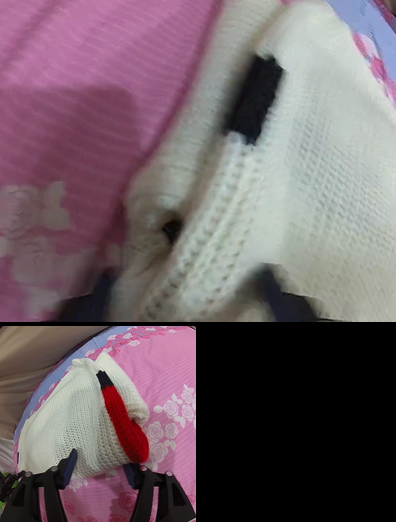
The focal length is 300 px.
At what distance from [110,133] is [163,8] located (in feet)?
0.292

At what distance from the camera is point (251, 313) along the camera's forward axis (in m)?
0.099

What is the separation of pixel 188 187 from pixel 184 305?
43 mm

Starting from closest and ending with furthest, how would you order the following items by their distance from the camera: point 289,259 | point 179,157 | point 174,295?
point 174,295, point 179,157, point 289,259

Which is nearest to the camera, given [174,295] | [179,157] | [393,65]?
[174,295]

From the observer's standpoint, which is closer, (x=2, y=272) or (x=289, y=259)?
(x=2, y=272)

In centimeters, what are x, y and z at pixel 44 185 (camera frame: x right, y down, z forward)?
(-6.2, 0.9, 11.1)

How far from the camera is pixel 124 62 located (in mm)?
143

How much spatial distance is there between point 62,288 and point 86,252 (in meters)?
0.018

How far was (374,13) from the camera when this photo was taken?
0.330 meters

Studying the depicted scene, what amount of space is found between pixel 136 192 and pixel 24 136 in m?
0.055

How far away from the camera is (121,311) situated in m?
0.094

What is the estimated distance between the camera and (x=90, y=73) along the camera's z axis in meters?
0.133

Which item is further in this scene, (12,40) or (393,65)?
(393,65)

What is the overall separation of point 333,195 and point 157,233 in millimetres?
108

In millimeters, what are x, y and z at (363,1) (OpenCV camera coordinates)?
(230, -230, 330)

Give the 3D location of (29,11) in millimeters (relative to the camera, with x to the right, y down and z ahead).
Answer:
(-86, -81, 126)

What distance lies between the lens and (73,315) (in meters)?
0.073

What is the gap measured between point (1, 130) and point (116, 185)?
2.21 inches

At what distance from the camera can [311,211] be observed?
0.495 feet

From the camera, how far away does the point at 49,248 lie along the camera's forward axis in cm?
10.5

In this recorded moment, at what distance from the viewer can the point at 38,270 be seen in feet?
0.328
